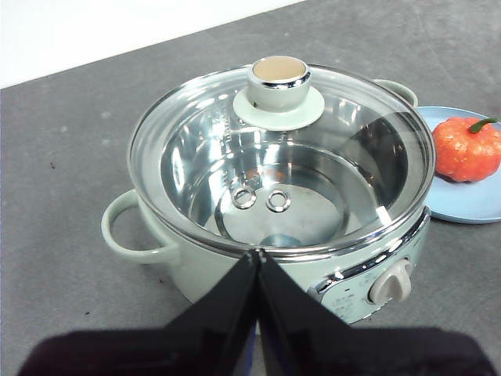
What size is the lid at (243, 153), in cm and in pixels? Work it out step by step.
Real size ≈ 23.5 cm
Edge pixels: (129, 147), (433, 165)
Size in the image = √((433 − 129)² + (165 − 147)²) = 305 px
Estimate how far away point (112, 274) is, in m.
0.378
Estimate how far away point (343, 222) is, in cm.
31.9
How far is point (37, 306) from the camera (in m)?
0.357
